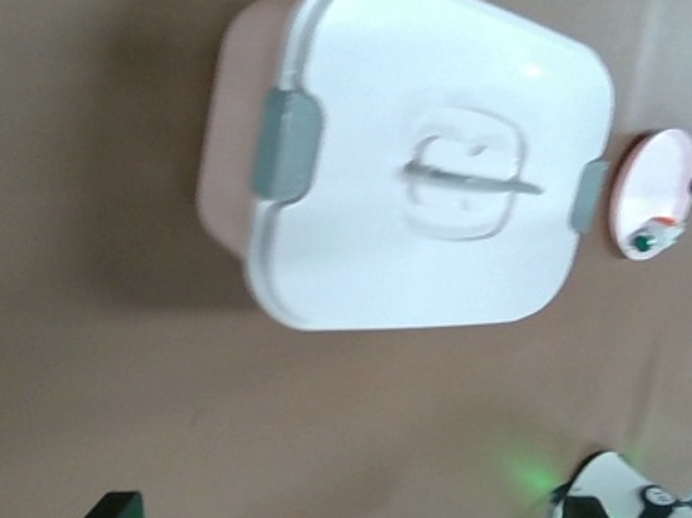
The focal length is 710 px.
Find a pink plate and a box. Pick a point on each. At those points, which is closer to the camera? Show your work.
Pink plate: at (650, 192), depth: about 98.0 cm
Box: at (428, 152), depth: about 49.2 cm
Depths: 49.2 < 98.0
Closer: box
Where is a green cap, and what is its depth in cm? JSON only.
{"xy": [643, 241], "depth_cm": 100.0}
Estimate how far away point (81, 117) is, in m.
0.487
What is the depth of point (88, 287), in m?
0.527
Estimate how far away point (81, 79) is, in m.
0.480
